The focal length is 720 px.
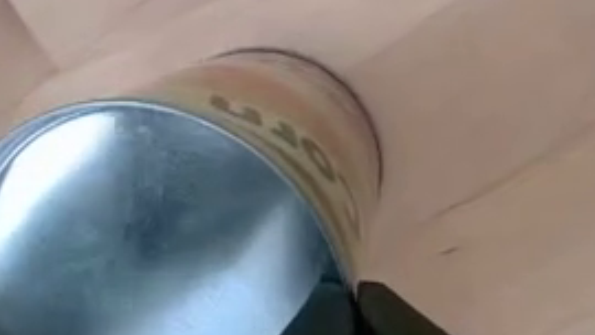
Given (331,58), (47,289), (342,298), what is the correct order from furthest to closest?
(331,58) → (47,289) → (342,298)

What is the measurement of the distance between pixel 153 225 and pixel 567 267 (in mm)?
131

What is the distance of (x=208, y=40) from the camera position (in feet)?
0.653

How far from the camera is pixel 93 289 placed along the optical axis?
0.119m

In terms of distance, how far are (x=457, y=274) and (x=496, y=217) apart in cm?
2.0

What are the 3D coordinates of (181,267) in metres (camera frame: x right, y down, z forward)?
(-0.019, 0.017, 0.118)

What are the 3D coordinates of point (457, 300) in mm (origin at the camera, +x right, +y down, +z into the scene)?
(46, 39, 207)

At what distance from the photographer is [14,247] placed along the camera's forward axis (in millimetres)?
117

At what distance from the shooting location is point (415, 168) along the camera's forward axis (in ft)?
0.653

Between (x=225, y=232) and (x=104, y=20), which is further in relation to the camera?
(x=104, y=20)

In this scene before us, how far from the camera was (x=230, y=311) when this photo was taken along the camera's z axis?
117 millimetres

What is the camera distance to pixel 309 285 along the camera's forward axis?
115 millimetres

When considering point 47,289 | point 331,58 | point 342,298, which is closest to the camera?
point 342,298

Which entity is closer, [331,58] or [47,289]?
[47,289]

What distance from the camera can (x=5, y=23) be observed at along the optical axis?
0.206 metres

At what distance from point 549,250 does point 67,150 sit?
0.139 meters

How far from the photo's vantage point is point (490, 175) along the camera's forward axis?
0.197m

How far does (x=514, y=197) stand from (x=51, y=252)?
0.128 meters

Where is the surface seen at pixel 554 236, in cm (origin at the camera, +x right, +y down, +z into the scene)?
(7.1, 1.9, 19.8)

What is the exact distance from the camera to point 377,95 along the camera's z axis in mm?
196

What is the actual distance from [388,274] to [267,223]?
0.327 feet

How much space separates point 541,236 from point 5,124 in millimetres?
160
